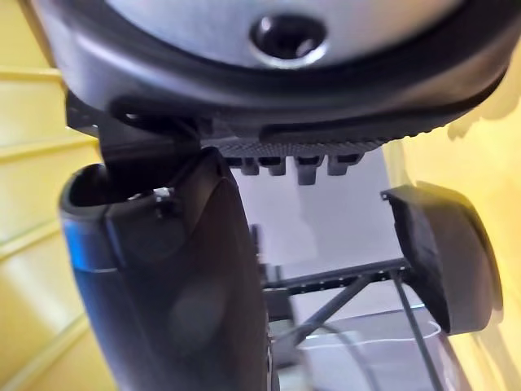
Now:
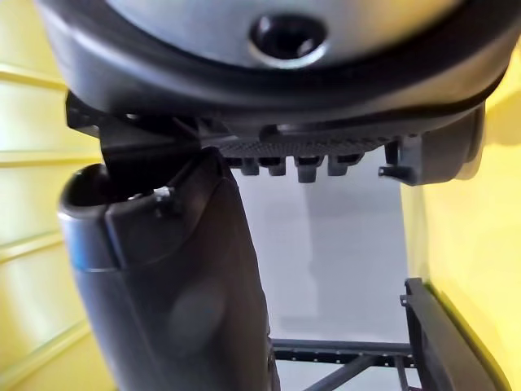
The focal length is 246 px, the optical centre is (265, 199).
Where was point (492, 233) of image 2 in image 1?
hidden
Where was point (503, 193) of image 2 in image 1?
hidden
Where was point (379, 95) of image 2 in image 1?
on the gripper
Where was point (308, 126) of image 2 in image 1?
on the gripper
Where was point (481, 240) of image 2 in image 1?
hidden
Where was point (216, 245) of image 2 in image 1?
on the gripper
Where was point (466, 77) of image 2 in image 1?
on the gripper
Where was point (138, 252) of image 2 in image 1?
on the gripper
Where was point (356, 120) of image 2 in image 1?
on the gripper
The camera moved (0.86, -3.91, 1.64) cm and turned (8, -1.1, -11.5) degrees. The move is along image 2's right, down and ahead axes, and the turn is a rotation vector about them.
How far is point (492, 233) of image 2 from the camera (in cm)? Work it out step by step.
In image 1: hidden, so can't triangulate
Depth by eye ≈ 16.5 cm
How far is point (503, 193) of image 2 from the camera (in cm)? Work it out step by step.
In image 1: hidden, so can't triangulate
Depth by eye ≈ 15.1 cm
